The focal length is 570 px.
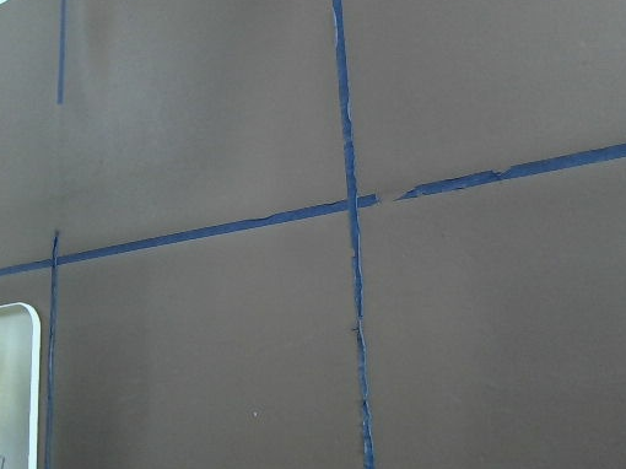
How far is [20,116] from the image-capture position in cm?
77.9

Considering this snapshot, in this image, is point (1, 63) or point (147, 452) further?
point (1, 63)

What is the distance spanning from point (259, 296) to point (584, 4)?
14.54 inches

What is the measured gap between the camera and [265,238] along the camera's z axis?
1.810ft

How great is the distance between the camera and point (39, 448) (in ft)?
2.14

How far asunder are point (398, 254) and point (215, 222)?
0.667 feet

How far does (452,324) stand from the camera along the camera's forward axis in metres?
0.45

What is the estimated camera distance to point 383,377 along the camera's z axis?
47.0 centimetres

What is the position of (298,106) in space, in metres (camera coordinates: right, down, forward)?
(-0.014, -0.125, 0.559)

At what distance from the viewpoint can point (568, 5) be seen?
45.0 cm

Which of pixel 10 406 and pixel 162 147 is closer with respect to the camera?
pixel 162 147

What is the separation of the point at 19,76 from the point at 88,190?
0.24m

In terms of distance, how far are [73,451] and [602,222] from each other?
58.1cm

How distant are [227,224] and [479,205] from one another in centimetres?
25.2

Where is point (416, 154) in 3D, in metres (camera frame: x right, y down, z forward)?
(0.090, -0.069, 0.491)

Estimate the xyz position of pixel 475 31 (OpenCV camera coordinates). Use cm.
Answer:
(13.8, -17.2, 48.4)

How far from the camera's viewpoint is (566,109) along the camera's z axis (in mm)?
437

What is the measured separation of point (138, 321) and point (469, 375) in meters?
0.36

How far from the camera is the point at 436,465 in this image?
437 millimetres

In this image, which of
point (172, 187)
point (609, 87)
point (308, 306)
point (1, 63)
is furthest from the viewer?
point (1, 63)

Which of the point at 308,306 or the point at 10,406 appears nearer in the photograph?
the point at 308,306

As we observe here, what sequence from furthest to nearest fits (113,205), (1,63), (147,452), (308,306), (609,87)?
(1,63)
(113,205)
(147,452)
(308,306)
(609,87)

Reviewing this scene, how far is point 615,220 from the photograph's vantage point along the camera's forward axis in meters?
0.41
